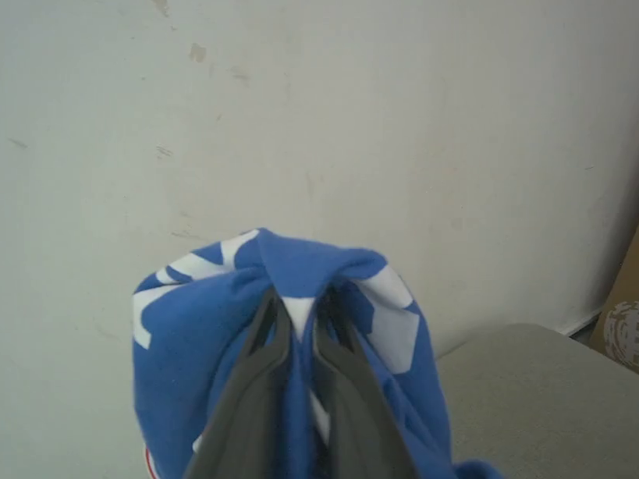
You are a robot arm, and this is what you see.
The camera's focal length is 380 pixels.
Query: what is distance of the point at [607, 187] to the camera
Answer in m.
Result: Its depth is about 0.871 m.
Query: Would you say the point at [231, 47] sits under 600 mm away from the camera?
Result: yes
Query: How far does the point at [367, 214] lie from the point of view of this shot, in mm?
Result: Estimated at 549 mm.
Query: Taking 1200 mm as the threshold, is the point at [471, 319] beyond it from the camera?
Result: no
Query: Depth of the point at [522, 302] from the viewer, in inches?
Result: It's roughly 35.1 in from the lens.
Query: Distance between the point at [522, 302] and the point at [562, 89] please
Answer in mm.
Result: I'd say 470 mm.
